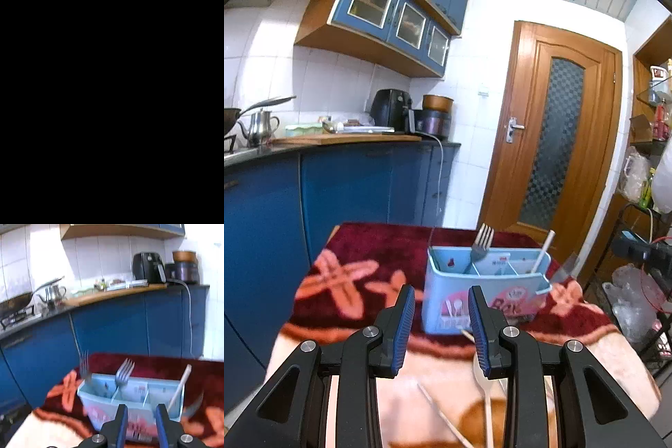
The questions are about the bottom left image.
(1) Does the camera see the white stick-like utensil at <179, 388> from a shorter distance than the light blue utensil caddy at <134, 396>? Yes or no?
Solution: yes
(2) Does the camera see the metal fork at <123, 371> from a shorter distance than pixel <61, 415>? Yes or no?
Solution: yes
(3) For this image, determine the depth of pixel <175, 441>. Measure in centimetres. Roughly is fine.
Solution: Somewhere near 6 cm.
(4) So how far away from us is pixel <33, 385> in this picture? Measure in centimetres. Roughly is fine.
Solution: I'd say 73 cm.
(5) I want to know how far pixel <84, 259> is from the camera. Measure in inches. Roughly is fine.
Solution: Maybe 47 in.
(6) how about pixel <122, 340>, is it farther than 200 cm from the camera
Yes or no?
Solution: no
